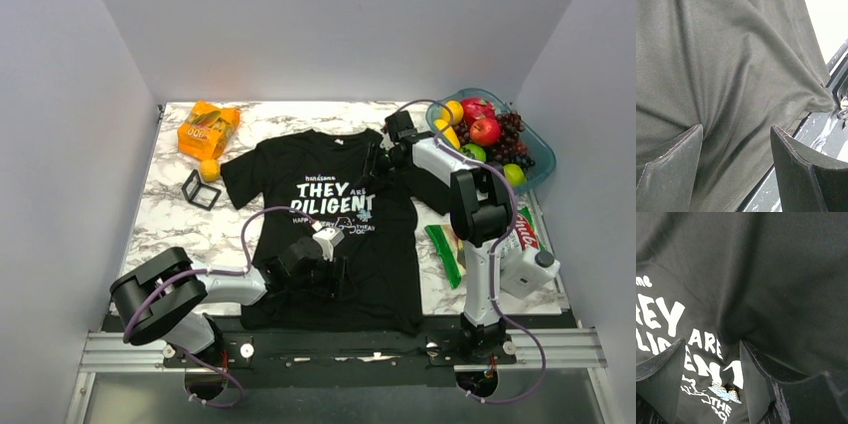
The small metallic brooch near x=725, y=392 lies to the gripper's right.
